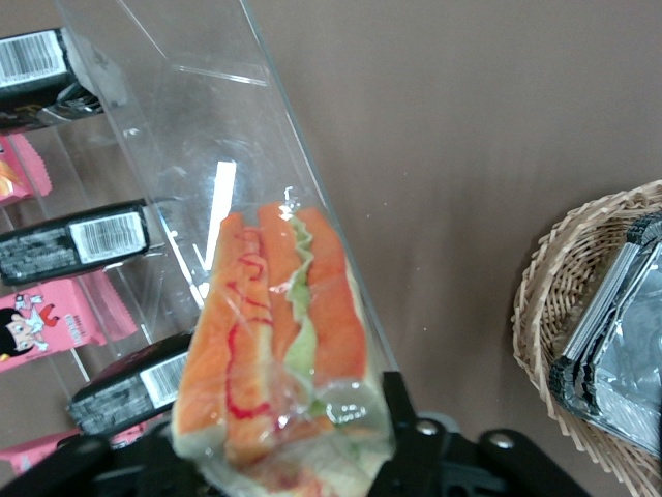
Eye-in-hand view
Q1. Estimate the distance from the camera to the spot at pixel (93, 144). No need to be exact. Don't use digits.
A1. Thirty-two centimetres.

Q2. What distance is the spot at pixel (521, 261) from the camera at? No need to be exact. Don't use digits.
A2. Thirty-five centimetres.

Q3. Which lies at the greater depth: the spot at pixel (183, 196) or the spot at pixel (497, 222)?
A3. The spot at pixel (497, 222).

Q4. As seen in the photo, which lies farther from the camera: the spot at pixel (452, 334) or the spot at pixel (295, 287)?
A4. The spot at pixel (452, 334).

Q5. Has the spot at pixel (109, 23) got more than 70 centimetres of space between it and the camera? (yes/no)
A5. No.

Q6. Determine the distance from the spot at pixel (183, 196) to the spot at pixel (452, 334). No need to be exact. Don't use digits.
A6. Twenty-five centimetres.

